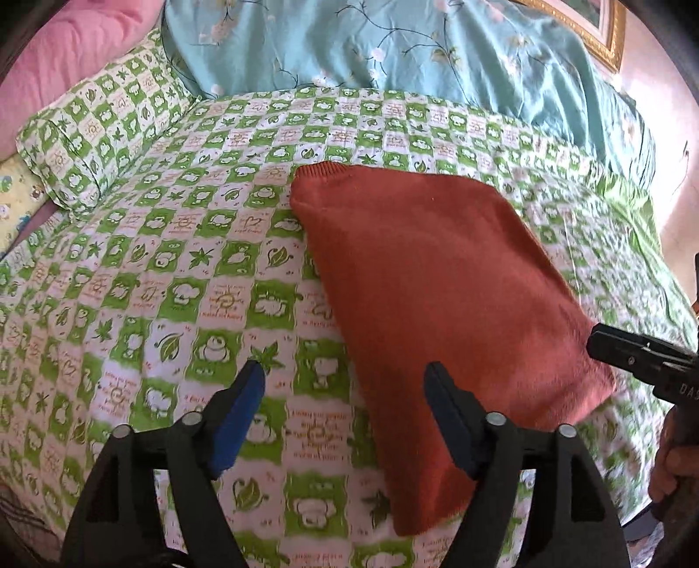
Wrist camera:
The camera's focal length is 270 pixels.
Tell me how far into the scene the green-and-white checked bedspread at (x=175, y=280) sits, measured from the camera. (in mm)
The distance from the camera to the green-and-white checked bedspread at (x=175, y=280) is 210 millimeters.
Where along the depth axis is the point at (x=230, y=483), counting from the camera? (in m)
The camera is separated from the point at (x=230, y=483) by 0.126 meters.
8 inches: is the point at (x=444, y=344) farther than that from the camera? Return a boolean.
False
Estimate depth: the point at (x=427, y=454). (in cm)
Along the camera's viewing axis, the point at (x=427, y=454) is 12.3 centimeters out.
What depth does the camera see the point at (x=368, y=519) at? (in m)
The distance from the camera to the point at (x=368, y=519) is 0.121 meters.
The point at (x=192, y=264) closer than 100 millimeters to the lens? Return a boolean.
False
